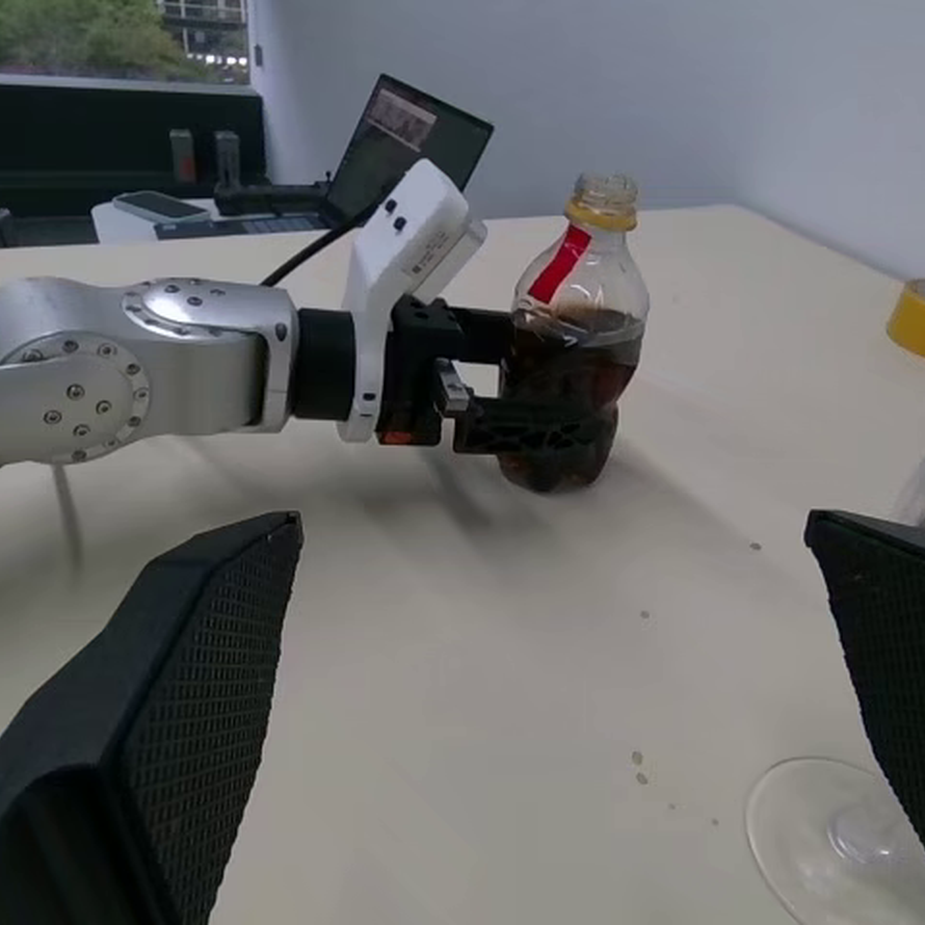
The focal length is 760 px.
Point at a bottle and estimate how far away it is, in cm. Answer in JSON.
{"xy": [579, 299], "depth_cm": 32.9}
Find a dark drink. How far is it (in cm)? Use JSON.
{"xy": [575, 357], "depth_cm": 33.6}
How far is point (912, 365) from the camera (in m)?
0.56
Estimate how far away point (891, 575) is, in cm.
8.5
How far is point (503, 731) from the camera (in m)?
0.27
